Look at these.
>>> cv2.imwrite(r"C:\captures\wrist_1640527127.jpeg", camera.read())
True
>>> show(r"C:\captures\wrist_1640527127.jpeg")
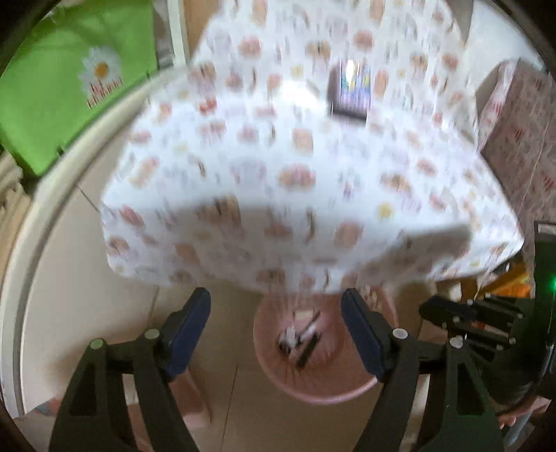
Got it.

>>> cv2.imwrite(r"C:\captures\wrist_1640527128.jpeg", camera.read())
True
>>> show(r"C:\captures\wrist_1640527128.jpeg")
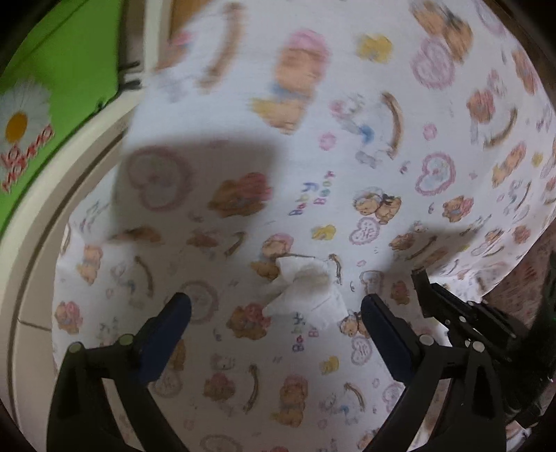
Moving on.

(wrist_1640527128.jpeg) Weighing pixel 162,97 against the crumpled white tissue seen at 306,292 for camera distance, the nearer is pixel 162,97.
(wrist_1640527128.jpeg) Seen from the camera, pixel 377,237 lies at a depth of 16 cm.
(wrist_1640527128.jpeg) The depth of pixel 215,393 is 12 cm.
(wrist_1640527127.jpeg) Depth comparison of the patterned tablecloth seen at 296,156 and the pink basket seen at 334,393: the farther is the pink basket.
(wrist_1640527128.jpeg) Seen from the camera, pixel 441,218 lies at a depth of 14 cm.
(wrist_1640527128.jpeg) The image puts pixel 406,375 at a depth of 6 cm.
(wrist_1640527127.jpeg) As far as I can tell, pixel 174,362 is 6 cm from the camera.
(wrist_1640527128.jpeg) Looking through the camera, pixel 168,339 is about 8 cm away.
